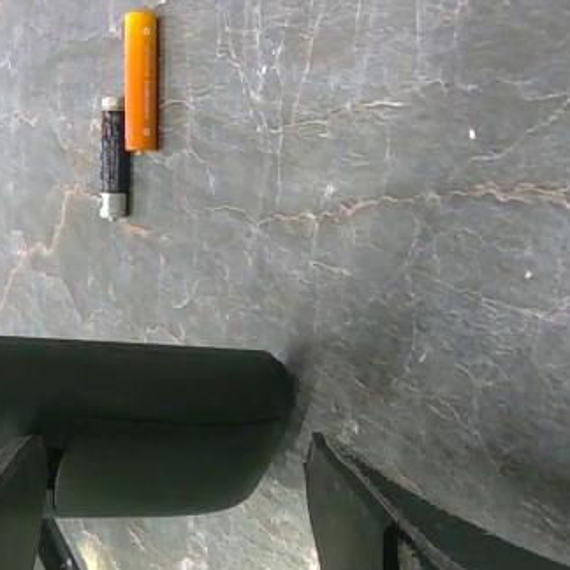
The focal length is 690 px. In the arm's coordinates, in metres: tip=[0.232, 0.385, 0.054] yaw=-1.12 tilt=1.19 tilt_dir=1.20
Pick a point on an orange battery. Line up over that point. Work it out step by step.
Orange battery: at (141, 25)
Where the gripper would land: (330, 423)
Gap right in the image ≈ -0.077 m
Gap up in the image ≈ 0.116 m
Image right, in the arm's axes = (cos(yaw), sin(yaw)) = (cos(-1.12), sin(-1.12)) = (0.436, -0.900)
Image up, in the arm's axes = (-sin(yaw), cos(yaw)) = (0.900, 0.436)
Move = gap right × image right + gap up × image up = -0.077 × (0.436, -0.900) + 0.116 × (0.900, 0.436) = (0.071, 0.120) m
New position = tip + move = (0.232, 0.385) + (0.071, 0.120) = (0.303, 0.505) m
Distance to move = √(0.071² + 0.120²) = 0.139 m
Lined up already (within 0.02 m)? 0.139 ≥ 0.02, so no
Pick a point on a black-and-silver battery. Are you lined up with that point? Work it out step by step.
Black-and-silver battery: at (113, 157)
Where the gripper would land: (330, 423)
Gap right in the image ≈ -0.103 m
Gap up in the image ≈ 0.079 m
Image right, in the arm's axes = (cos(yaw), sin(yaw)) = (cos(-1.12), sin(-1.12)) = (0.436, -0.900)
Image up, in the arm's axes = (-sin(yaw), cos(yaw)) = (0.900, 0.436)
Move = gap right × image right + gap up × image up = -0.103 × (0.436, -0.900) + 0.079 × (0.900, 0.436) = (0.026, 0.127) m
New position = tip + move = (0.232, 0.385) + (0.026, 0.127) = (0.258, 0.512) m
Distance to move = √(0.026² + 0.127²) = 0.130 m
Lined up (within 0.02 m)? 0.130 ≥ 0.02, so no
